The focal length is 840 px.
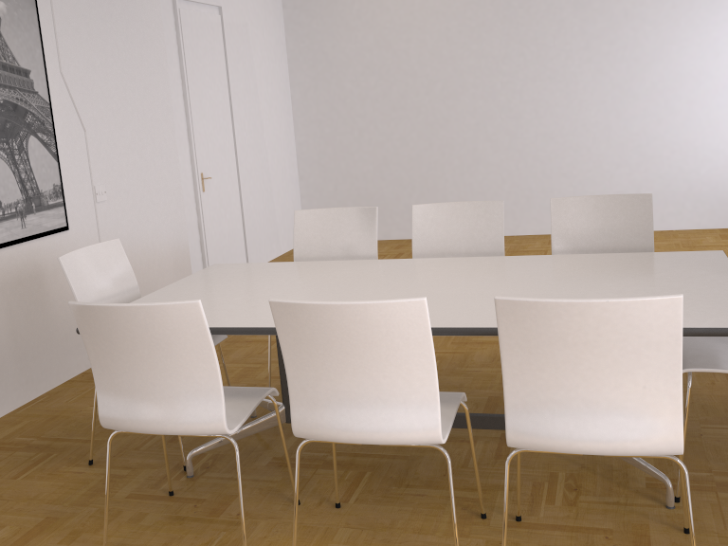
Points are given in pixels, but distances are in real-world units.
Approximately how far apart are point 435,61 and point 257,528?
638 cm

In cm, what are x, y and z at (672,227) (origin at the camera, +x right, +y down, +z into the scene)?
(298, -44, 826)

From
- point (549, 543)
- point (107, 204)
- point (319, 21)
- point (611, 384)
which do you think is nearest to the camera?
point (611, 384)

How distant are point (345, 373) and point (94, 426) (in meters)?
1.66

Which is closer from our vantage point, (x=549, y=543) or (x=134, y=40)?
(x=549, y=543)

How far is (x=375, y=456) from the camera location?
3.58 meters

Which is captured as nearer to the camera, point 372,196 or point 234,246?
point 234,246

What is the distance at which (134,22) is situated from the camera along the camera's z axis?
573 cm

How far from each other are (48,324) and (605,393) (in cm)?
351

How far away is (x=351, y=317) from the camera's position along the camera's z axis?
2.39 meters

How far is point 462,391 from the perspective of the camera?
4.29 m

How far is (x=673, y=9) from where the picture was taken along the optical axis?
309 inches

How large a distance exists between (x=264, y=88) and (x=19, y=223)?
421 cm

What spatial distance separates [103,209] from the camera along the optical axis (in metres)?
5.35

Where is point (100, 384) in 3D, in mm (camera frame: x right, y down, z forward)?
(-882, 373, 2798)

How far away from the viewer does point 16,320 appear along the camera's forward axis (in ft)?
14.9

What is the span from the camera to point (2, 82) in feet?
14.5

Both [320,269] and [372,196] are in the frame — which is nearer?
[320,269]

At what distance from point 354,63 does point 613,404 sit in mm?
6964

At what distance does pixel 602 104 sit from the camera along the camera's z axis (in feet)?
26.8

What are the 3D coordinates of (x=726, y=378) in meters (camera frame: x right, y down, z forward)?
(1.76, 0.51, 4.18)

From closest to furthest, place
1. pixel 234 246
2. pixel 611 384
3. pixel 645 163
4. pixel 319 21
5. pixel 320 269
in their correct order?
pixel 611 384, pixel 320 269, pixel 234 246, pixel 645 163, pixel 319 21

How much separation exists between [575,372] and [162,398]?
130cm
